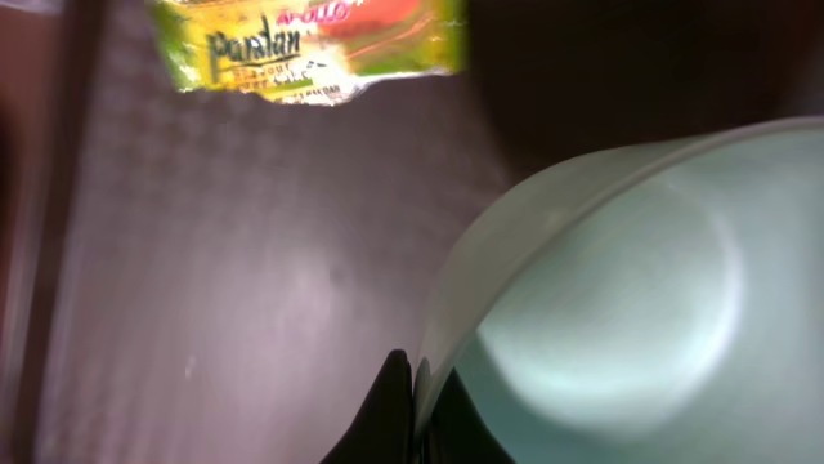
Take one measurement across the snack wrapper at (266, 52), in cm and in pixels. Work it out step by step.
Physical size ≈ 13.6 cm
Endpoints: (161, 52), (461, 52)
Size in the image = 461 - 161 = 300 px
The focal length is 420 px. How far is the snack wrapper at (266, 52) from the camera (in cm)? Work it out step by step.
Distance = focal length * physical size / size in the image = 420 * 13.6 / 300 = 19.0 cm
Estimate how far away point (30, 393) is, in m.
0.23
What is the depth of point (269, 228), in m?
0.21
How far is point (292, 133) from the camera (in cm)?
20.2
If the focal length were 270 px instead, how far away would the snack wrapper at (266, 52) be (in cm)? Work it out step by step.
Distance = focal length * physical size / size in the image = 270 * 13.6 / 300 = 12.2 cm
